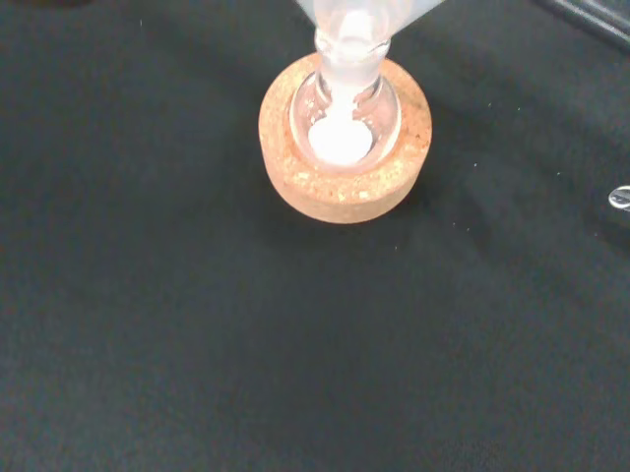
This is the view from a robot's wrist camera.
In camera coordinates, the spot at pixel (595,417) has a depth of 0.263 m.
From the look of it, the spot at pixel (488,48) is 0.321 m from the camera.
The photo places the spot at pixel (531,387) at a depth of 0.266 m.
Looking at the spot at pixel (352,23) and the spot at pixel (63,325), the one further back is the spot at pixel (63,325).
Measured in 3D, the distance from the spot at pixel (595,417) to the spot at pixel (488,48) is 0.190 m.
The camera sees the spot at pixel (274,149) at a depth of 0.270 m.
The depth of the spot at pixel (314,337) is 0.271 m.
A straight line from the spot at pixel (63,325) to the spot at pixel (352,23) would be 0.183 m long.
